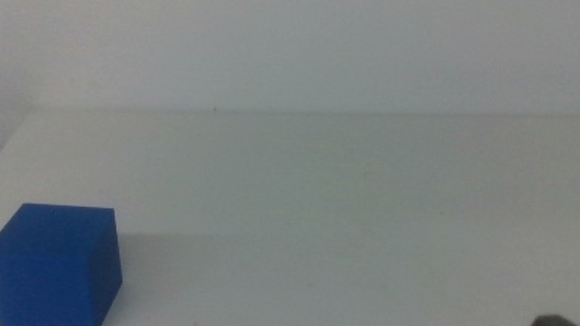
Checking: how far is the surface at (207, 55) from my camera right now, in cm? 61.8 centimeters
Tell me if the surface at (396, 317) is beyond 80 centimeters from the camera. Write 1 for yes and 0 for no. 0
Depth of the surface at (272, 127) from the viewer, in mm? 616 millimeters
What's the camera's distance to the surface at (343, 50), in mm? 612 millimeters
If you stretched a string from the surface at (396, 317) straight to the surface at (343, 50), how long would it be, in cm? 30.1 centimeters
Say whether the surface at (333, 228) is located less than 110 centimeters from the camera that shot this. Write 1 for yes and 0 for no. 1
